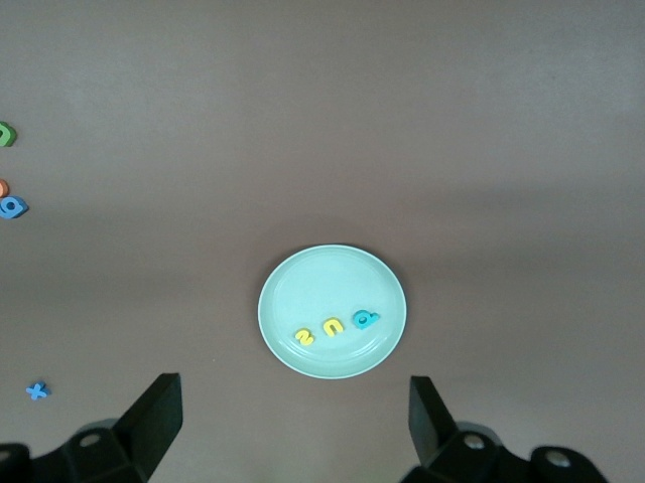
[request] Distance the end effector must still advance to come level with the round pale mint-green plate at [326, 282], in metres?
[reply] 0.366 metres
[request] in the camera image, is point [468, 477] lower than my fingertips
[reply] yes
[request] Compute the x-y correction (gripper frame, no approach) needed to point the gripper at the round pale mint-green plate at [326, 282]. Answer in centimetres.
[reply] right: 1.6 centimetres, down: 3.6 centimetres
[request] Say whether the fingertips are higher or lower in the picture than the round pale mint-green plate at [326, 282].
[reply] lower
